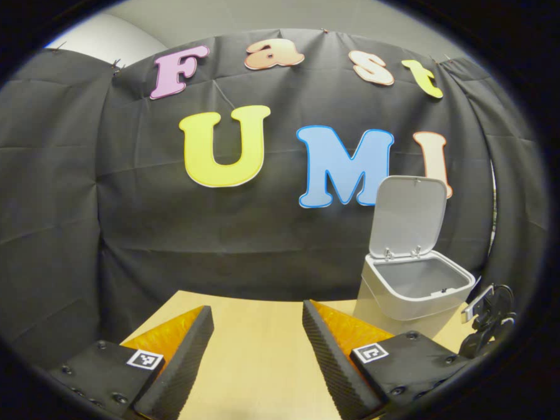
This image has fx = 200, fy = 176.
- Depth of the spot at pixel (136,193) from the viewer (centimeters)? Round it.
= 67
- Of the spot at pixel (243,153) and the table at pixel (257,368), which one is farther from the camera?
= spot at pixel (243,153)
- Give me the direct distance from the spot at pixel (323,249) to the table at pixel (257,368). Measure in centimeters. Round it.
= 50
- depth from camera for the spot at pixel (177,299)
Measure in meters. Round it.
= 0.61
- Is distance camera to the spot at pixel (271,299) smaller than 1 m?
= Yep.
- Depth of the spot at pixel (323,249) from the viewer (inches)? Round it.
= 28
